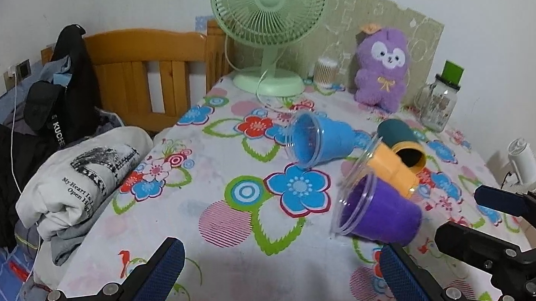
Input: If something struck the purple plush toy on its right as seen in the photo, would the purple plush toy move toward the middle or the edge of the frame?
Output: the middle
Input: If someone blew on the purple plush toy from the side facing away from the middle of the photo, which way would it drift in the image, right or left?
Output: left
